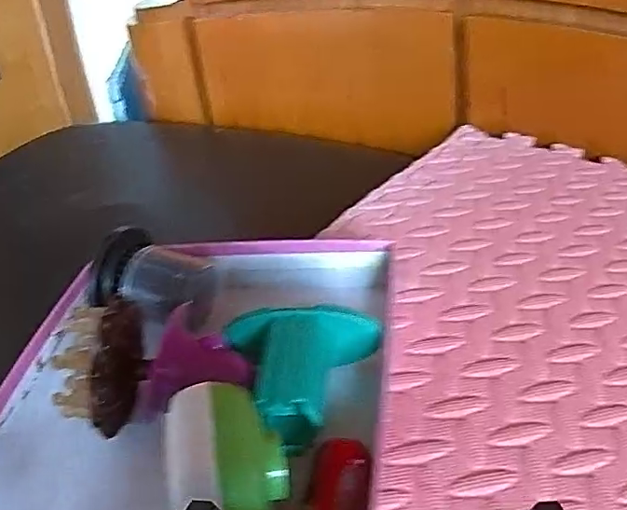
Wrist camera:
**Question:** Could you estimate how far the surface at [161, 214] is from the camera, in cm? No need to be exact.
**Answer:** 54

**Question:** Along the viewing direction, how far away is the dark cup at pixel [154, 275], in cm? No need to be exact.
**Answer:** 29

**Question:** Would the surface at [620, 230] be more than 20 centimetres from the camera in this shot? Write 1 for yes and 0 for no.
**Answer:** 1

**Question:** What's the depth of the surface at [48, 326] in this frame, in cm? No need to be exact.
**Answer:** 30

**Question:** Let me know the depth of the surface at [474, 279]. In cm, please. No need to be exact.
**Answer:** 33

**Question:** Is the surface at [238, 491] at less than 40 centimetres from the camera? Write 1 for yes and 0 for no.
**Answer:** 1

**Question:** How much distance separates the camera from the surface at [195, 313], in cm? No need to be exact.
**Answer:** 30

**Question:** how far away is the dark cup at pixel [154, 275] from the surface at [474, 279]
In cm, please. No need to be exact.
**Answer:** 18

